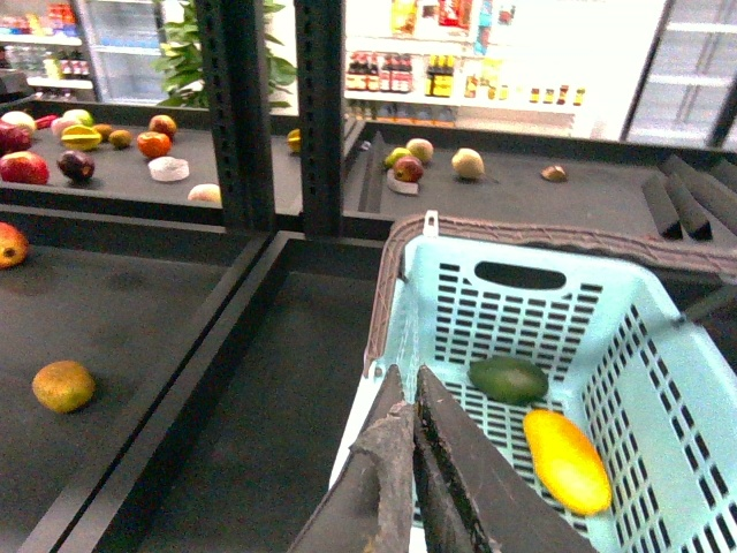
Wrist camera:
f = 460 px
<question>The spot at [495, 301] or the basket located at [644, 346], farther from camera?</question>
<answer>spot at [495, 301]</answer>
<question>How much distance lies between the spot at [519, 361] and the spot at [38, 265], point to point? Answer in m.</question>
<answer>0.859</answer>
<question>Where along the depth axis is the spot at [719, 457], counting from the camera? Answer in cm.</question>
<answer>33.8</answer>
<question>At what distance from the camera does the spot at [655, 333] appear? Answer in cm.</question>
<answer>45.0</answer>
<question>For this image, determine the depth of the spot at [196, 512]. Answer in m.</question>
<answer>0.466</answer>
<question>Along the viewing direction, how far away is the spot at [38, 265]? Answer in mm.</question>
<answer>848</answer>
